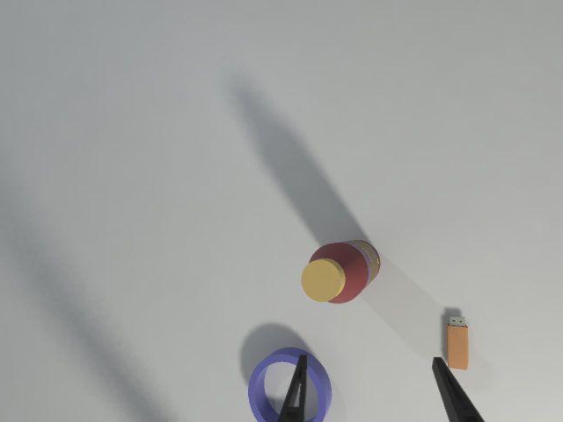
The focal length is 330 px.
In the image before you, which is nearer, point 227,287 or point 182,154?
point 227,287

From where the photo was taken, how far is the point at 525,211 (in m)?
0.304

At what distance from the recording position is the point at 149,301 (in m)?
0.481

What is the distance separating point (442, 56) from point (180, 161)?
34.9 centimetres

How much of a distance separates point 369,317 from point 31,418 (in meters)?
0.563

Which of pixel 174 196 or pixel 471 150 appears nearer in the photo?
pixel 471 150

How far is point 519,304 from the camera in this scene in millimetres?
302

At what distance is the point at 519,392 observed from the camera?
0.299 meters

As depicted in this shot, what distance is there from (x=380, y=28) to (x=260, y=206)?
0.816 feet

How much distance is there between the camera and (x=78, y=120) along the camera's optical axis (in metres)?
0.556

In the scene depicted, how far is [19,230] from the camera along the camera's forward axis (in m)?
0.596

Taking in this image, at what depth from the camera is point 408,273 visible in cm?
34.5

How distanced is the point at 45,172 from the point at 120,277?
0.750ft

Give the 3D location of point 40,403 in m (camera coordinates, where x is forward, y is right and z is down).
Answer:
(0.554, -0.367, 0.296)

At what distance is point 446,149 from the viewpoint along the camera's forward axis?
13.24 inches

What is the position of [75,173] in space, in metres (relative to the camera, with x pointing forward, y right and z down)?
(0.552, -0.316, -0.058)

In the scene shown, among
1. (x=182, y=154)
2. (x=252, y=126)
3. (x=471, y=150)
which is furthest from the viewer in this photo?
(x=182, y=154)
